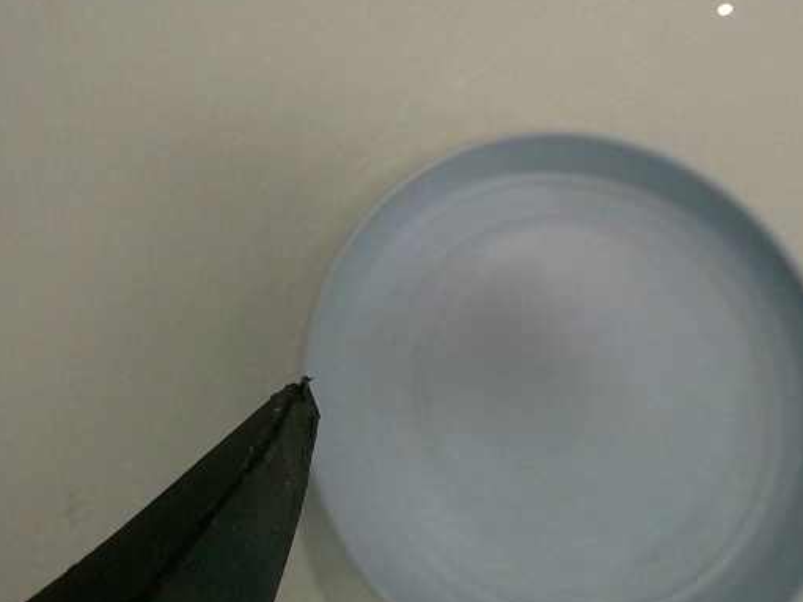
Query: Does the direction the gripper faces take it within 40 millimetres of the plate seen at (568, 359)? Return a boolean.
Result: False
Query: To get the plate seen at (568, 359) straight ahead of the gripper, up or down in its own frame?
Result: down
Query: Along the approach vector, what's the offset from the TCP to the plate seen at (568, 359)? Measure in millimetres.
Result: 113
